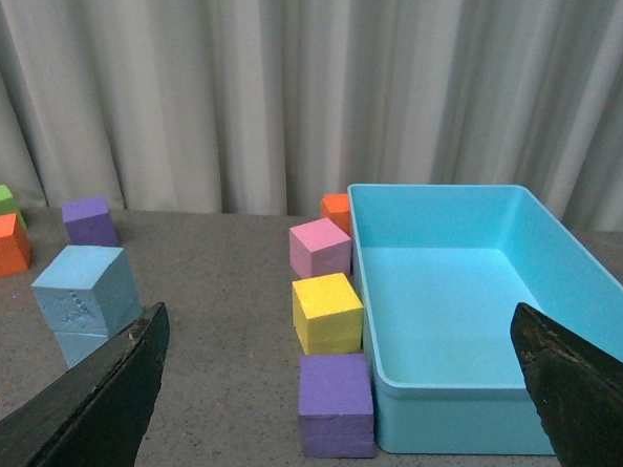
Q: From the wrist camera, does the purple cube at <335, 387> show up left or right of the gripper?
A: Right
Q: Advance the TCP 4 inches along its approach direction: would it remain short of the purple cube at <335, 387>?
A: Yep
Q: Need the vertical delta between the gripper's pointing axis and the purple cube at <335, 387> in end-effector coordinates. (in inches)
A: Down by 8 inches
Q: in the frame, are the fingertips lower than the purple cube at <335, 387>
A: Nope
